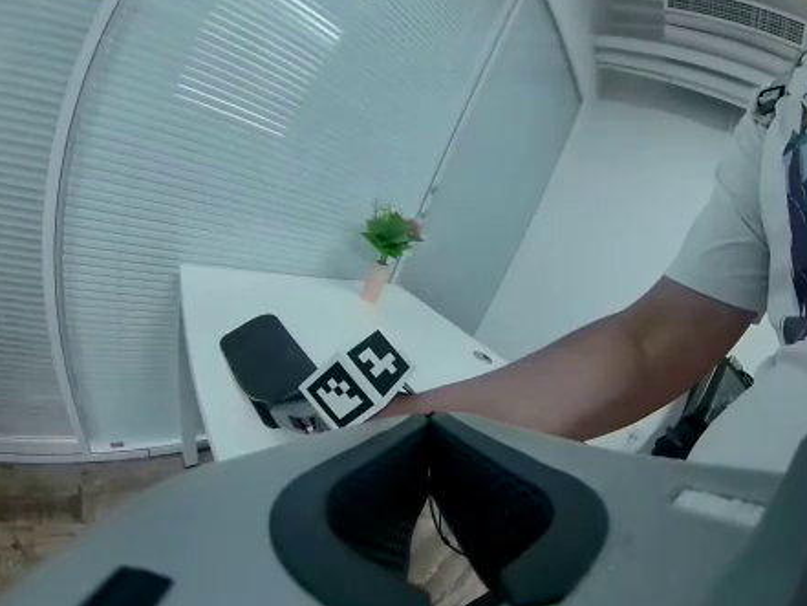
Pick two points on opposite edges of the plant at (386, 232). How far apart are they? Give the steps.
Actual span ~ 14.5 cm
Endpoints: (369, 244), (409, 218)
Span in the image = sqrt((409 - 369)**2 + (244 - 218)**2) = 48 px
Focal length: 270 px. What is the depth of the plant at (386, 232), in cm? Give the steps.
Depth = focal length * actual span / span in the image = 270 * 14.5 / 48 = 81.6 cm
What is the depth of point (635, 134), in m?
1.732
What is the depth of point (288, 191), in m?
0.722
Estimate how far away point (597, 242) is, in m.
1.813
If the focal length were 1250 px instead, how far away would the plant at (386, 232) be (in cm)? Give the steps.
Depth = focal length * actual span / span in the image = 1250 * 14.5 / 48 = 377.6 cm
